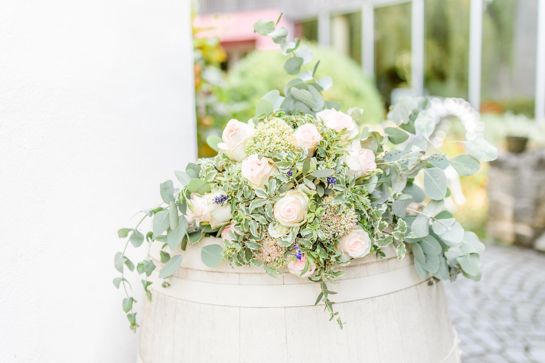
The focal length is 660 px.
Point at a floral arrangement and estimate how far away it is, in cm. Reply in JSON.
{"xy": [313, 191], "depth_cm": 111.1}
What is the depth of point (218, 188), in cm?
118.8
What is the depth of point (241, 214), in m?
1.12
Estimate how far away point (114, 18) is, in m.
1.39
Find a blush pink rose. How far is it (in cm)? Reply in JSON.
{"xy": [339, 123], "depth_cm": 120.6}
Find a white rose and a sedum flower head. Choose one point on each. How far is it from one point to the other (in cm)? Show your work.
White rose: pixel (209, 209), depth ≈ 115.4 cm
Sedum flower head: pixel (271, 137), depth ≈ 117.4 cm
Difference in the image plane ≈ 16.7 cm
Depth difference = 117.4 − 115.4 = 2.0 cm
Total distance = √(difference in the image plane² + depth difference²) = √(16.7² + 2.0²) = 16.8 cm
